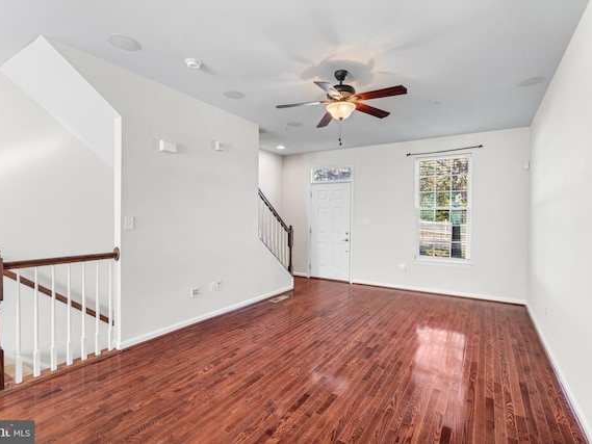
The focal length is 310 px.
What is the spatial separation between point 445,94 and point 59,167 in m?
4.63

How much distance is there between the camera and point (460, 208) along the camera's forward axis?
17.7ft

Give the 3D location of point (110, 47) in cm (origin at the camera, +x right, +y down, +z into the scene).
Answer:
(-162, -153, 270)

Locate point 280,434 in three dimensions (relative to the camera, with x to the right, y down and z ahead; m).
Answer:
(-0.10, 1.33, 1.94)

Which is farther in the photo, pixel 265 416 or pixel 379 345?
pixel 379 345

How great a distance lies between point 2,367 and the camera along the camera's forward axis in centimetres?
236

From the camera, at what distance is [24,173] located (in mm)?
3349

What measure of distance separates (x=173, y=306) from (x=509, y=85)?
178 inches

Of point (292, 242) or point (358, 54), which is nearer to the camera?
point (358, 54)

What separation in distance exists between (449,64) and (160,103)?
3.04m

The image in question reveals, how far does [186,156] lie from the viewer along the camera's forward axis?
12.4 feet

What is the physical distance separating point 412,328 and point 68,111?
473 cm

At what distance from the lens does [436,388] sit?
2.48m

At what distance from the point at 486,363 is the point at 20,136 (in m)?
5.29

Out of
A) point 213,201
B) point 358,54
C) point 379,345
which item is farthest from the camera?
point 213,201

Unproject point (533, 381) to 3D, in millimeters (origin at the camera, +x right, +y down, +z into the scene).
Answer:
(2006, 1346, 2607)

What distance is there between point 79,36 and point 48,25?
203 millimetres

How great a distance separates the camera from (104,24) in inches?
93.3

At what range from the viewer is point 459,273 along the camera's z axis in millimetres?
5356

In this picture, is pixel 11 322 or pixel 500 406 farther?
pixel 11 322

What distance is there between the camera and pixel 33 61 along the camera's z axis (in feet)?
9.41

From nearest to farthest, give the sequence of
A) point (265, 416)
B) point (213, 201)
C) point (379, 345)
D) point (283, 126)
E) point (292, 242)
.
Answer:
point (265, 416) < point (379, 345) < point (213, 201) < point (283, 126) < point (292, 242)

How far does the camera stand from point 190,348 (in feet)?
10.4
